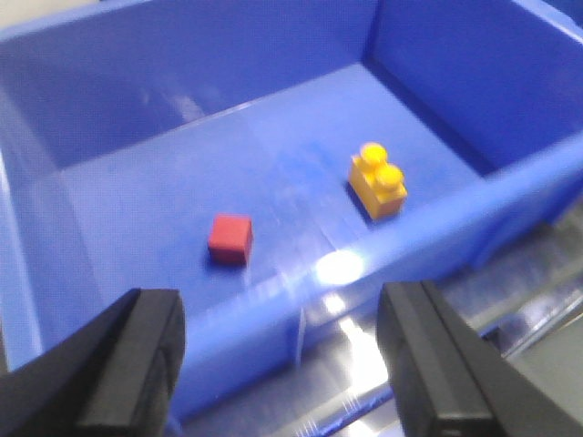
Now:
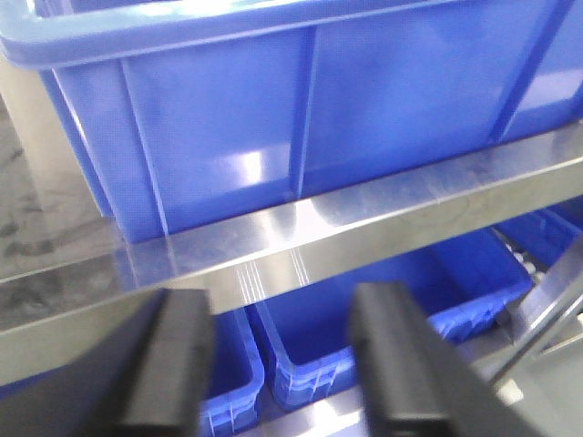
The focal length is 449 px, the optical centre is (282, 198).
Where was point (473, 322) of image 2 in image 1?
hidden
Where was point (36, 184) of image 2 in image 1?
hidden
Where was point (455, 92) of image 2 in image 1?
[428, 265]
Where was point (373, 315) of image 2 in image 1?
on the gripper
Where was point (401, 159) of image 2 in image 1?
hidden
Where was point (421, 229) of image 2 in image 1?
hidden
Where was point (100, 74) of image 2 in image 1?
hidden
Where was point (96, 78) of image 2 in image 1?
hidden
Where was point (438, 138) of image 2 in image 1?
hidden
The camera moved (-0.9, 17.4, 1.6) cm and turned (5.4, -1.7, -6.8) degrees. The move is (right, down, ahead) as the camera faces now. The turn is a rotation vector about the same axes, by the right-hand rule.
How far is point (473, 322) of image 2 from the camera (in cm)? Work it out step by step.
In image 1: hidden, so can't triangulate
Depth ≈ 75.6 cm
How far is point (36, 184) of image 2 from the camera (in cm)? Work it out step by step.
In image 1: hidden, so can't triangulate
Depth ≈ 34.6 cm
